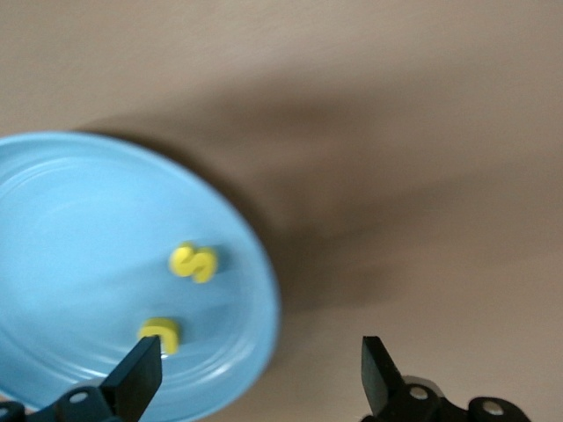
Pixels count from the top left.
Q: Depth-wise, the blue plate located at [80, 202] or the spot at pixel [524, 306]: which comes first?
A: The blue plate located at [80, 202]
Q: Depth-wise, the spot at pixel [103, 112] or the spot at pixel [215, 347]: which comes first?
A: The spot at pixel [103, 112]
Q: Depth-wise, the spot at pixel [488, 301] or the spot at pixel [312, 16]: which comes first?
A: The spot at pixel [312, 16]
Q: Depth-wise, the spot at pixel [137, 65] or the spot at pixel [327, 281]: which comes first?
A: The spot at pixel [137, 65]
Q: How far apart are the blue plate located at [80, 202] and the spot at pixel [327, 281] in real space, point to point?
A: 0.147 meters
